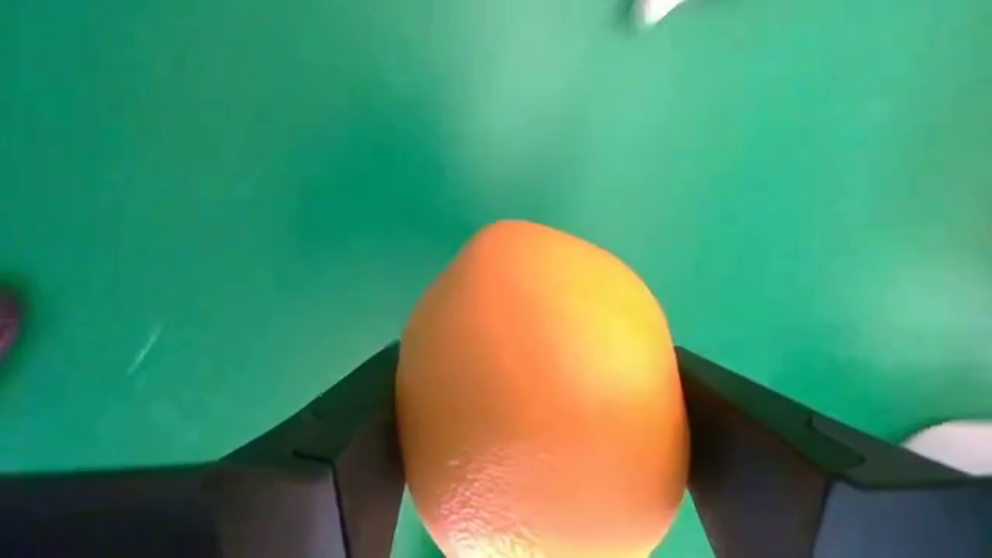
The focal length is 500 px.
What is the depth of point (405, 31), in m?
0.15
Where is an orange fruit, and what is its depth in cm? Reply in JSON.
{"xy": [543, 411], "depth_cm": 7.3}
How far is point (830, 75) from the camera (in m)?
0.18
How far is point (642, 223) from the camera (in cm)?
18.3
